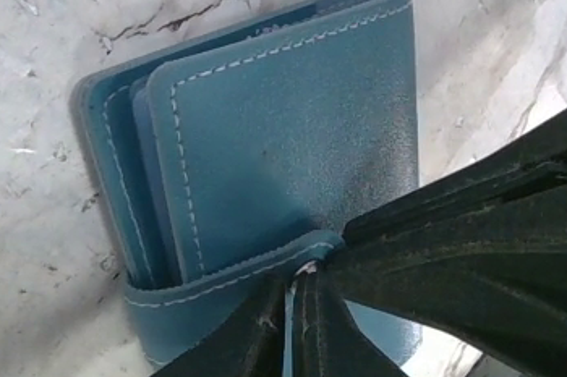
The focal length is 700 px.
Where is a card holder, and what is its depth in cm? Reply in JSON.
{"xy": [281, 149], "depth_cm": 14.3}
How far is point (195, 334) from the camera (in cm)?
14.5
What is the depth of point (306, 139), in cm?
14.7
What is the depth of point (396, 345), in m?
0.189
